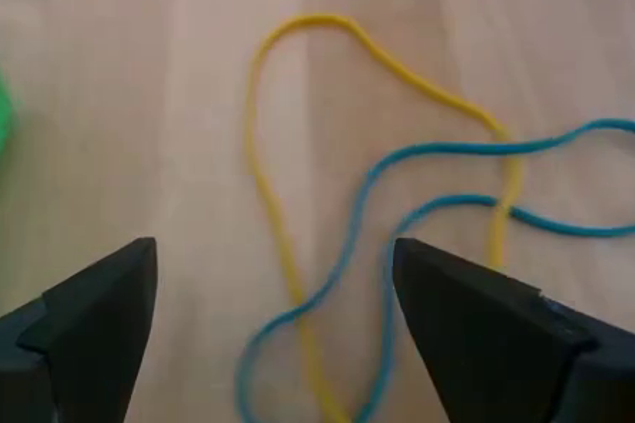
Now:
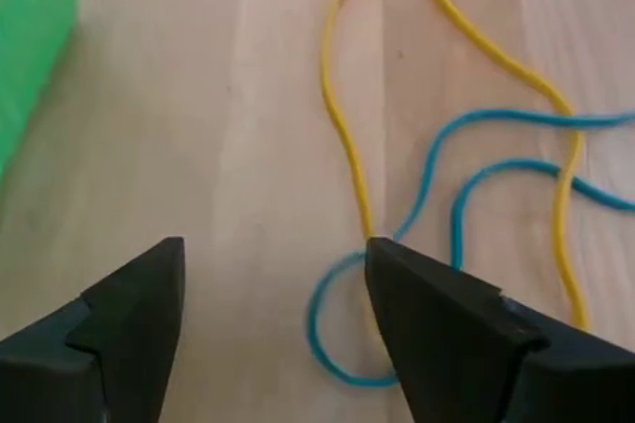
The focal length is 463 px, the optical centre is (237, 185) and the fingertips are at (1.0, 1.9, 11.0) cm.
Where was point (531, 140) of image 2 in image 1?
[468, 173]
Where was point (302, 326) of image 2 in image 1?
[232, 390]
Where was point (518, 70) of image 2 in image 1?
[449, 101]
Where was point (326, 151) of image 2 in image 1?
[253, 211]
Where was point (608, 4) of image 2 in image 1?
[544, 18]
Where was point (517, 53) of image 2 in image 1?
[447, 83]
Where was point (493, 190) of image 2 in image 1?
[426, 230]
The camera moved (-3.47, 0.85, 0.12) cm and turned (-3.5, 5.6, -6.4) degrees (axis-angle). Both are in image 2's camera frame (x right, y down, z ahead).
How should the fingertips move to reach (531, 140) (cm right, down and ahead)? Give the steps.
Match in image 1: (468, 173)
Lens distortion: small
Corrected for the turn = (468, 173) rotated by (3.5, -5.6, 6.4) degrees = (416, 168)
Disparity in x = 416 − 531 = -115 px
Pixels from centre = 416 − 237 = 179 px
Depth = (focal length × move right − pixels from centre × move ahead) ÷ disparity = (463 × (-3.47) − 179 × 0.12) ÷ (-115) = (-1606.61 − 21.48) ÷ (-115) = -1628.09 ÷ (-115) = 14.2 cm
Right of the camera = (x − centre x) × depth ÷ focal length = (531 − 237) × 14.2 ÷ 463 = 9.0 cm
Down from the camera = (y − centre y) × depth ÷ focal length = (140 − 185) × 14.2 ÷ 463 = -1.4 cm
Offset = (right, down, depth) − fingertips = (9.0, -1.4, 14.2) − (1.0, 1.9, 11.0) = (8.0, -3.3, 3.2) cm
Would the fingertips close on that exact spot? no
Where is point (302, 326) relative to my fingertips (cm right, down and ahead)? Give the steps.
Match in image 1: (232, 390)
Lens distortion: small
Corrected for the turn = (232, 390) rotated by (3.5, -5.6, 6.4) degrees = (166, 354)
Disparity in x = 166 − 302 = -136 px
Pixels from centre = 166 − 237 = -71 px
Depth = (focal length × move right − pixels from centre × move ahead) ÷ disparity = (463 × (-3.47) − (-71) × 0.12) ÷ (-136) = (-1606.61 − (-8.52)) ÷ (-136) = -1598.09 ÷ (-136) = 11.8 cm
Right of the camera = (x − centre x) × depth ÷ focal length = (302 − 237) × 11.8 ÷ 463 = 1.7 cm
Down from the camera = (y − centre y) × depth ÷ focal length = (326 − 185) × 11.8 ÷ 463 = 3.6 cm
Offset = (right, down, depth) − fingertips = (1.7, 3.6, 11.8) − (1.0, 1.9, 11.0) = (0.7, 1.7, 0.8) cm
Would the fingertips close on that exact spot? no
